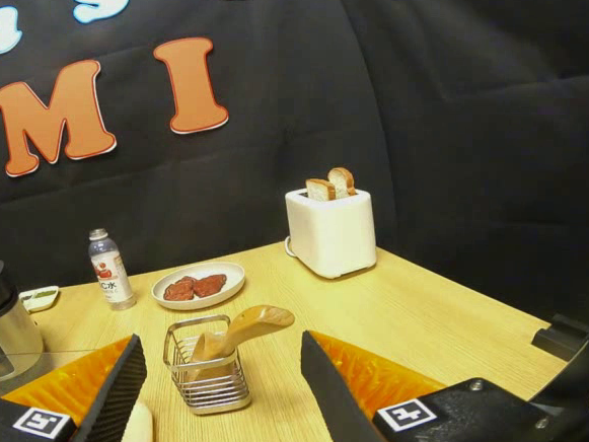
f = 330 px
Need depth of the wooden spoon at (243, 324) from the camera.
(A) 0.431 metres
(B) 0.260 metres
(B)
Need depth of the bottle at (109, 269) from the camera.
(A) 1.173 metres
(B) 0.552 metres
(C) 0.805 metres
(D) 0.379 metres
(B)
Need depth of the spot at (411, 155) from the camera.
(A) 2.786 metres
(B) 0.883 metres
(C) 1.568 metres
(B)
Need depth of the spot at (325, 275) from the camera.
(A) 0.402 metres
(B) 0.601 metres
(B)
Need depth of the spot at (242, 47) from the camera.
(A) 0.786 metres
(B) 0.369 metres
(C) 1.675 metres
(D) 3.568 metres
(A)
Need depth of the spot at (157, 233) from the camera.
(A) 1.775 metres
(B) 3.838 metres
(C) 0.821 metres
(C)
